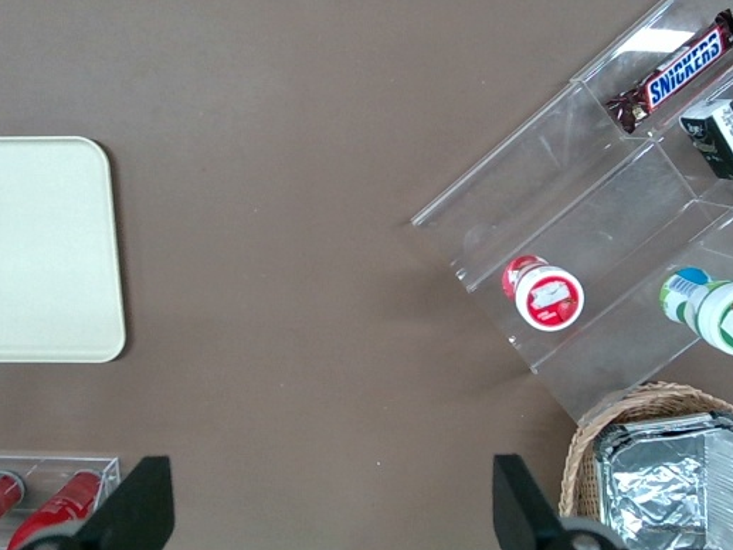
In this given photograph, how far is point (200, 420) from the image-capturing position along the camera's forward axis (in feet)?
2.23

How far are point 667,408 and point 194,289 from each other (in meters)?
0.53

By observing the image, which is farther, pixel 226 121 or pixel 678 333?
pixel 226 121

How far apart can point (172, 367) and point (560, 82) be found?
53.2 cm

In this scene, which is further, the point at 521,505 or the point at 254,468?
the point at 254,468

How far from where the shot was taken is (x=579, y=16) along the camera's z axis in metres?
0.56

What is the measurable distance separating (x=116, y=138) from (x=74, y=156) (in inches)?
2.01

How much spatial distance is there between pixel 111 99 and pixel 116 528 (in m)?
0.58

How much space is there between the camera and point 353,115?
23.25 inches

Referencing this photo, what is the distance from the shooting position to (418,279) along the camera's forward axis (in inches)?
24.61

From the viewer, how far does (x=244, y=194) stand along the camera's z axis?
0.61 metres

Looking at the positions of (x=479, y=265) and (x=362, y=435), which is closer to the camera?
(x=479, y=265)

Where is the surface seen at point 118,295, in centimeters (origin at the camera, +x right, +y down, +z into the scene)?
(-28.1, 2.3, 64.3)

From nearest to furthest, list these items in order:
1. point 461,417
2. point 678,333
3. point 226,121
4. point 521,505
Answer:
point 521,505 → point 678,333 → point 226,121 → point 461,417

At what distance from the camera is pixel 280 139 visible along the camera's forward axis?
60.0cm

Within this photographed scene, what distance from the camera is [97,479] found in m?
0.67

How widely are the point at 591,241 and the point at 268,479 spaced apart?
47.0cm

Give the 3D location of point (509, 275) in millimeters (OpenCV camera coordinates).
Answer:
(120, 1, 471)

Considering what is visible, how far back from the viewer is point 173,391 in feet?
2.20

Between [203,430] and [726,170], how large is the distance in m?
0.62

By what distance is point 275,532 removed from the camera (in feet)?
2.32

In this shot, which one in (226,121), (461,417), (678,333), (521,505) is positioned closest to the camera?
(521,505)

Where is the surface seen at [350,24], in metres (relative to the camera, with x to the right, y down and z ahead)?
(-0.016, -0.255, 0.570)
